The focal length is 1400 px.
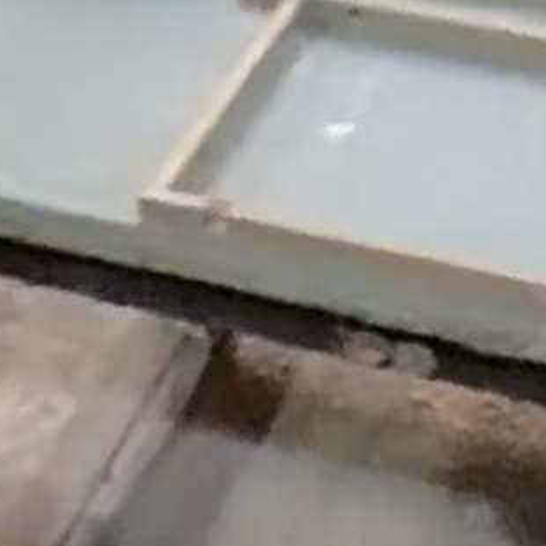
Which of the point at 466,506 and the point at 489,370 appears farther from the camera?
the point at 466,506

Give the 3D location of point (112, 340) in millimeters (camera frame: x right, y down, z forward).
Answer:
(-134, 56, 1214)

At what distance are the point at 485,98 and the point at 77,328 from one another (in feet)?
2.086

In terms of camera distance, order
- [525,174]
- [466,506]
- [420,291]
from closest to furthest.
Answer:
[420,291] < [525,174] < [466,506]

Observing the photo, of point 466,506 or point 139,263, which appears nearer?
point 139,263

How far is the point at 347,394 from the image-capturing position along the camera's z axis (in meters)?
1.182

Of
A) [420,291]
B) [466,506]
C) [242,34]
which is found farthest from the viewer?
[466,506]

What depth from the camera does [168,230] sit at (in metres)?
0.585

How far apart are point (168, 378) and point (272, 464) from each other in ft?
0.354

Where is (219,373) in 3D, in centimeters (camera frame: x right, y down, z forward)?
(-4.3, 8.2, 118.2)

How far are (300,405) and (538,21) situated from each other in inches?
21.89

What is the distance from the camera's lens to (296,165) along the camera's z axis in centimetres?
64.8

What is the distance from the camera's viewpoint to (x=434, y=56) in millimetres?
687

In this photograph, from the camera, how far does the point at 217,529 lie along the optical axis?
3.670 ft

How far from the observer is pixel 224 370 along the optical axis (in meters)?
1.180

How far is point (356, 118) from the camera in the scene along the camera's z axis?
2.187 feet

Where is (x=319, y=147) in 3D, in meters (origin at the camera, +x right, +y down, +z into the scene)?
(0.021, -0.058, 0.652)

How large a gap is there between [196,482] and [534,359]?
1.989 ft

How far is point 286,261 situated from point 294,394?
0.621m

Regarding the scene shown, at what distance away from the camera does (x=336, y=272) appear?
575 mm

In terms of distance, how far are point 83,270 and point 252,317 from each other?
81 mm

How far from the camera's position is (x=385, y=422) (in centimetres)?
118.2

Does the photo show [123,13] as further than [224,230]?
Yes
